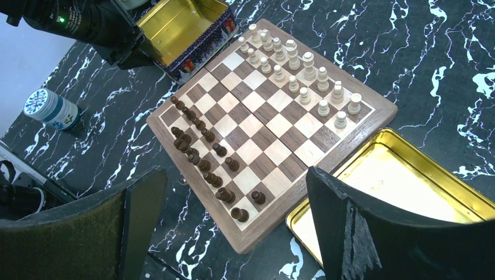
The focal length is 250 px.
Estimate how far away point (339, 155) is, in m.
0.329
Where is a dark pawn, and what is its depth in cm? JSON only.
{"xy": [239, 214], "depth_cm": 30.9}
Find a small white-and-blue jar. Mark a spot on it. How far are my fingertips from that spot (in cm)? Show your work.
Where the fingertips would meet: at (234, 172), depth ≈ 14.9 cm
Small white-and-blue jar: at (48, 108), depth ≈ 49.2 cm
Ahead = object depth − fingertip depth = 49.2 − 14.9 = 34.3 cm
Right of the fingertips ≈ -38.4 cm
Down from the fingertips ≈ -8.5 cm
Total distance = √(ahead² + right² + down²) = √(34.3² + (-38.4)² + (-8.5)²) = 52.2 cm
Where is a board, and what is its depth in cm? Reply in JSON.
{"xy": [275, 135], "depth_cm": 36.8}
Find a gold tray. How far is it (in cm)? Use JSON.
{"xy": [389, 169], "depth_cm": 32.5}
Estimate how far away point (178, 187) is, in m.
0.409
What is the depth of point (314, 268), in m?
0.311
